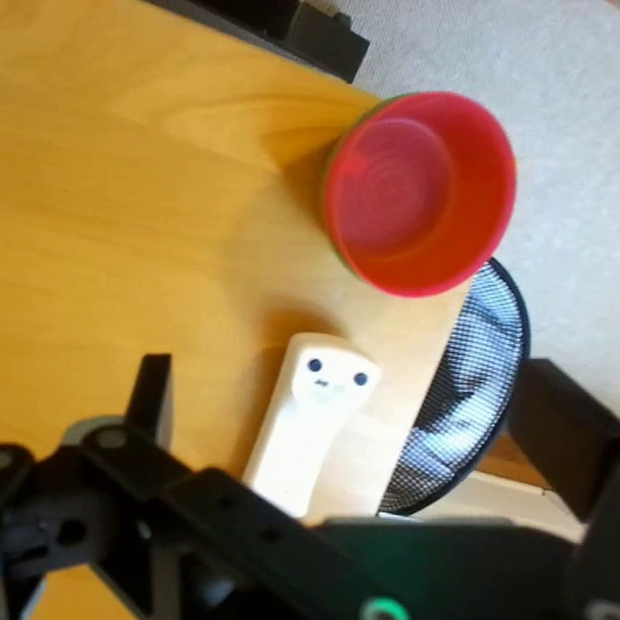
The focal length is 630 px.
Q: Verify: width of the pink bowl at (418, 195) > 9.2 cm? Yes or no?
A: Yes.
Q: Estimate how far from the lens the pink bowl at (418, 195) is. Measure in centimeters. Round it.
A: 41 cm.
